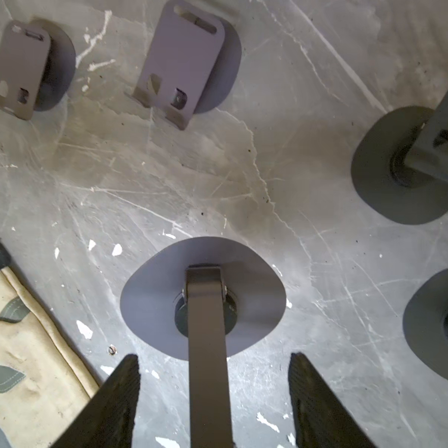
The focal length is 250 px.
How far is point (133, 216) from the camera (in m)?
0.253
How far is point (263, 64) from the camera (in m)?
0.223
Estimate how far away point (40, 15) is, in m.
0.267
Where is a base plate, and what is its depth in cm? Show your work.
Pixel: (414, 204)
Edges: (379, 119), (428, 221)
Span in pixels = sqrt((428 - 379)^2 + (221 - 119)^2) = 113 px
True span: about 8.6 cm
Depth = focal length * true span / span in pixels = 250 * 8.6 / 113 = 19.0 cm
